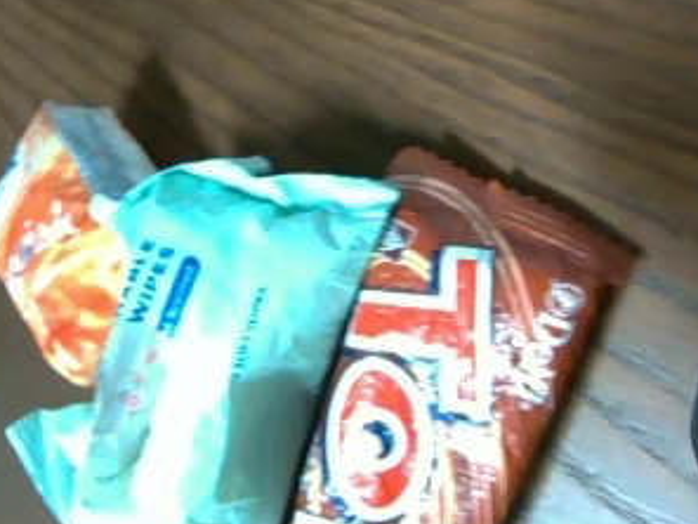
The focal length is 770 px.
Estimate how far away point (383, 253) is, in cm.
15.9
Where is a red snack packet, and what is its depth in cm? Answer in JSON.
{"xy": [491, 279], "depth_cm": 14.6}
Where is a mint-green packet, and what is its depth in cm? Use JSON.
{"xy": [161, 461], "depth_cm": 16.7}
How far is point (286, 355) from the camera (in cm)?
16.3
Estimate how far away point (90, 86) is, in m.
0.27
